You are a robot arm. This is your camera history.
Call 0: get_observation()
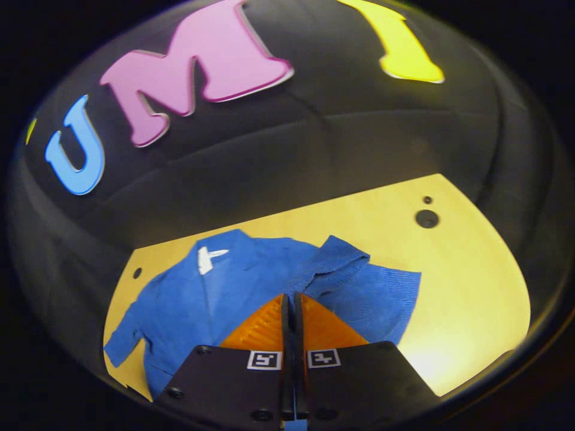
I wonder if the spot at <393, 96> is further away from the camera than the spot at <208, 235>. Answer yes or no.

No

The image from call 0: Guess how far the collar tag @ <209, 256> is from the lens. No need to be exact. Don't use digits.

Seventeen inches

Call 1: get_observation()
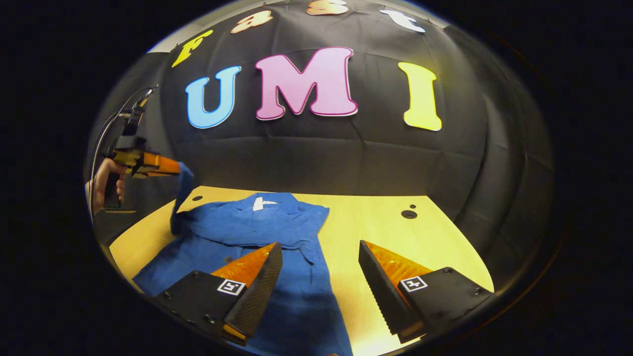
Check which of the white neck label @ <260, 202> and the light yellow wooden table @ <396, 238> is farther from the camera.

The white neck label

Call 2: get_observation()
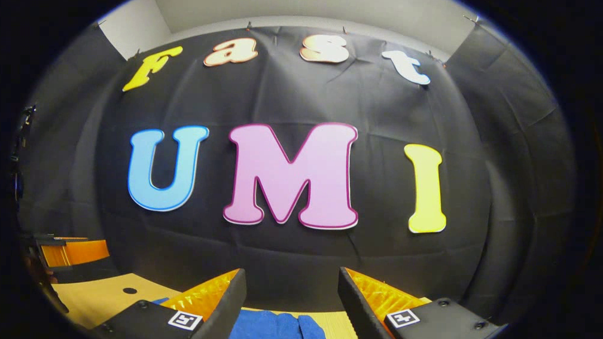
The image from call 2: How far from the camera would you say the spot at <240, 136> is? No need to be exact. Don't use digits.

Twenty-two inches

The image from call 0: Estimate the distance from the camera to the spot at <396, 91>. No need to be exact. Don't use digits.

Nine inches

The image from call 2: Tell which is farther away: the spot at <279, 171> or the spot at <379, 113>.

The spot at <379, 113>

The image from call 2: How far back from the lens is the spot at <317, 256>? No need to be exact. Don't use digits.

Nineteen inches

